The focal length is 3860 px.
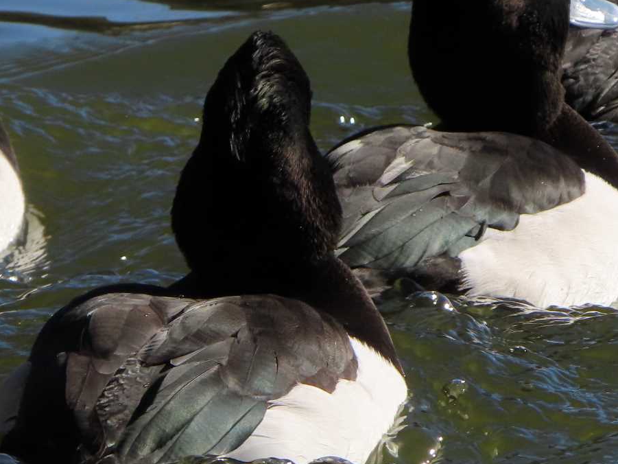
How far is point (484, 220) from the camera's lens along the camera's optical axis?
490 inches

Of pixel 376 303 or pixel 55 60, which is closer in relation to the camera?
pixel 376 303

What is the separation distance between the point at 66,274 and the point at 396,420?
288 centimetres

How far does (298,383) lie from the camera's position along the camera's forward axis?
33.0ft

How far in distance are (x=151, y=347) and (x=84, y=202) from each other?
526 centimetres

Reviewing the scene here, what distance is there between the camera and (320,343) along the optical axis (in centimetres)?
1032

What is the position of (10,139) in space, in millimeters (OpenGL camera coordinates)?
(-1236, 383, -16051)

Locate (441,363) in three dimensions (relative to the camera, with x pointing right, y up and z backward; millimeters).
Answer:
(400, -397, -11683)

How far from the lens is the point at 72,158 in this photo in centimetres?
1593

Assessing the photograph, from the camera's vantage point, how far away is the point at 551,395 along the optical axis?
1130 centimetres

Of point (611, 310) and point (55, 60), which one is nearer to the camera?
point (611, 310)

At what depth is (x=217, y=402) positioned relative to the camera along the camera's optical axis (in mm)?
9688

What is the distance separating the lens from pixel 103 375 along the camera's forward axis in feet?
31.5

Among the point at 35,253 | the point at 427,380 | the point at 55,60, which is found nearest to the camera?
the point at 427,380

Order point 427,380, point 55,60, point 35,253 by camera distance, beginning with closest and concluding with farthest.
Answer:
point 427,380
point 35,253
point 55,60

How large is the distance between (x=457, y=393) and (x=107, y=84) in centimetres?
623

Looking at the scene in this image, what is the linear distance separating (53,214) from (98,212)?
0.30 metres

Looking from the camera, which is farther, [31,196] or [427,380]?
[31,196]

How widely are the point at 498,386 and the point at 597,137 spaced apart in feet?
8.78

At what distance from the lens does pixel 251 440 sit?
9.81m

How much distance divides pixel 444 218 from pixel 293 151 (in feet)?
5.80

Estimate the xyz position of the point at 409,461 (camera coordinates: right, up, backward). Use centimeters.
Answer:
(27, -62, -1054)

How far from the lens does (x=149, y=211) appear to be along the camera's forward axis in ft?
47.2
